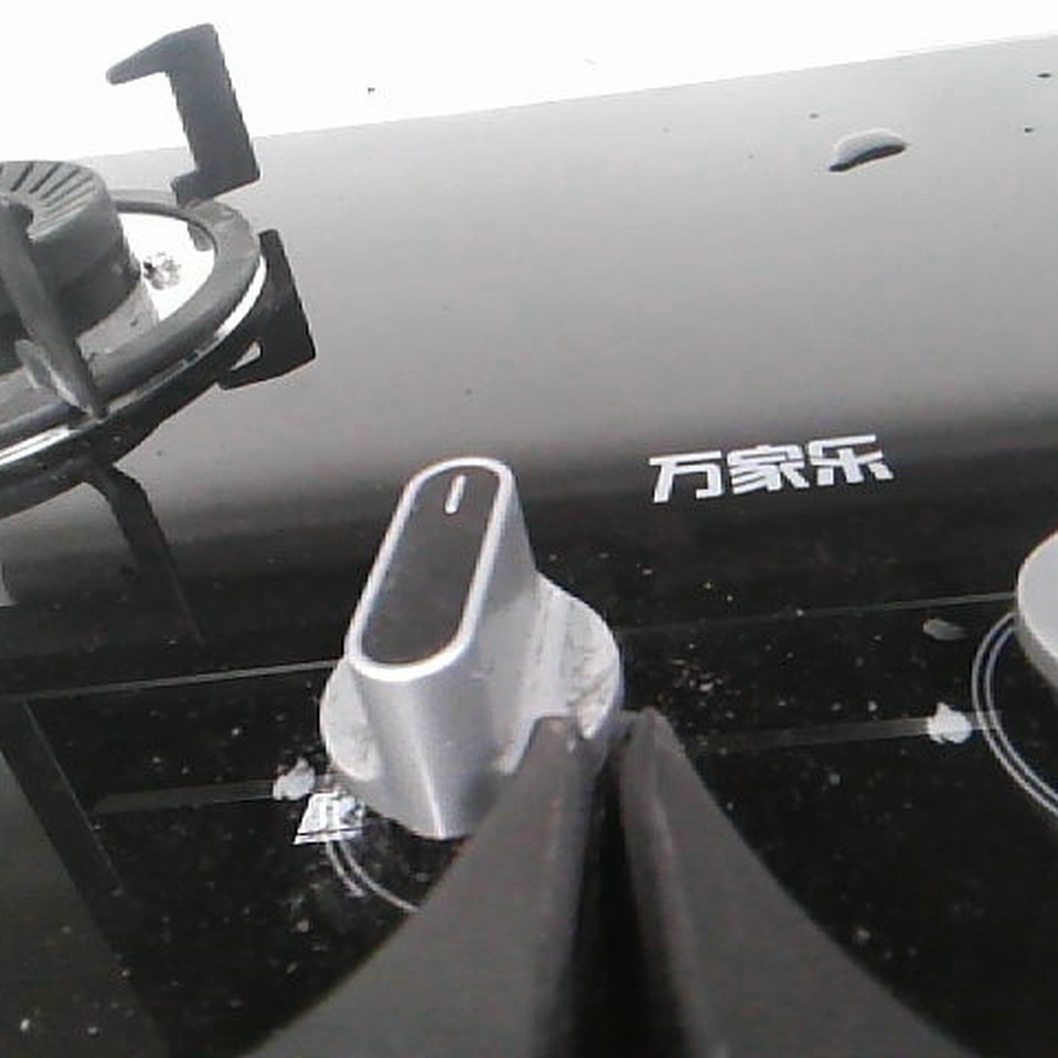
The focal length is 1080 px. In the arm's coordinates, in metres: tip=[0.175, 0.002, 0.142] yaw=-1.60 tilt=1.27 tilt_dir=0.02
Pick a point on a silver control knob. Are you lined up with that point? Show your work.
Silver control knob: pixel (459, 640)
Spot straight below the gripper: (631, 973)
Error right in the picture ≈ -0.017 m
Error up in the picture ≈ 0.020 m
Picture right, in the arm's axes = (cos(yaw), sin(yaw)) = (cos(-1.60), sin(-1.60)) = (-0.029, -1.000)
Picture up, in the arm's axes = (-sin(yaw), cos(yaw)) = (1.000, -0.029)
Move = error right × picture right + error up × picture up = -0.017 × (-0.029, -1.000) + 0.020 × (1.000, -0.029) = (0.020, 0.016) m
Goal = tip + move = (0.175, 0.002) + (0.020, 0.016) = (0.195, 0.018) m
Distance to move = √(0.020² + 0.016²) = 0.026 m
Lined up (within 0.02 m)? 0.026 ≥ 0.02, so no
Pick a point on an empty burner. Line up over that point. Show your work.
Empty burner: pixel (29, 289)
Spot straight below the gripper: (631, 973)
Error right in the picture ≈ -0.131 m
Error up in the picture ≈ 0.151 m
Picture right, in the arm's axes = (cos(yaw), sin(yaw)) = (cos(-1.60), sin(-1.60)) = (-0.029, -1.000)
Picture up, in the arm's axes = (-sin(yaw), cos(yaw)) = (1.000, -0.029)
Move = error right × picture right + error up × picture up = -0.131 × (-0.029, -1.000) + 0.151 × (1.000, -0.029) = (0.155, 0.127) m
Goal = tip + move = (0.175, 0.002) + (0.155, 0.127) = (0.330, 0.129) m
Distance to move = √(0.155² + 0.127²) = 0.200 m
Lined up to begin with (within 0.02 m)? 0.200 ≥ 0.02, so no
